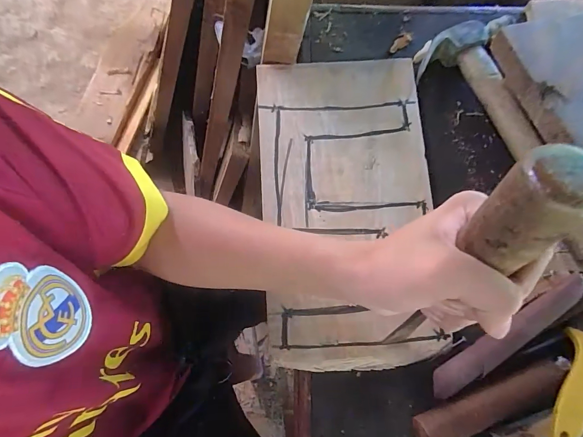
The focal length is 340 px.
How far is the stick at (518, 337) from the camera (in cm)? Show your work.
Edge pixels: (433, 393), (582, 281)
Real span ~ 17.1 cm
Span in pixels = sqrt((582 - 433)**2 + (393 - 281)**2) = 186 px
Distance = focal length * real span / span in pixels = 340 * 17.1 / 186 = 31.3 cm
